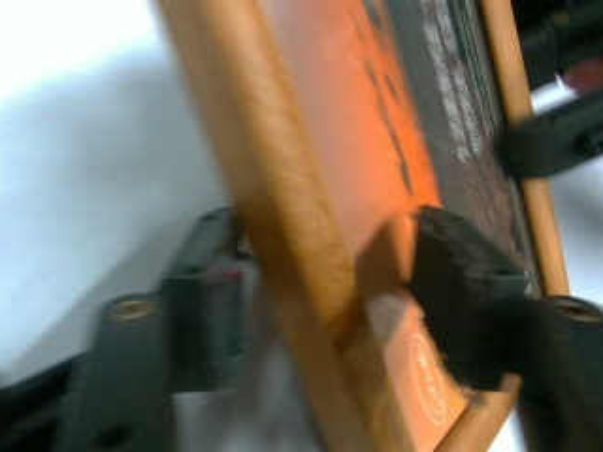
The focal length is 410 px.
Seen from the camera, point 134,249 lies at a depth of 129 mm.
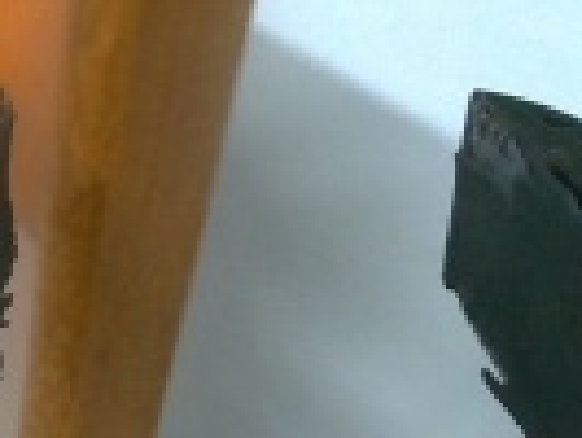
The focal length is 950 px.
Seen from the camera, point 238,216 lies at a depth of 246 mm.
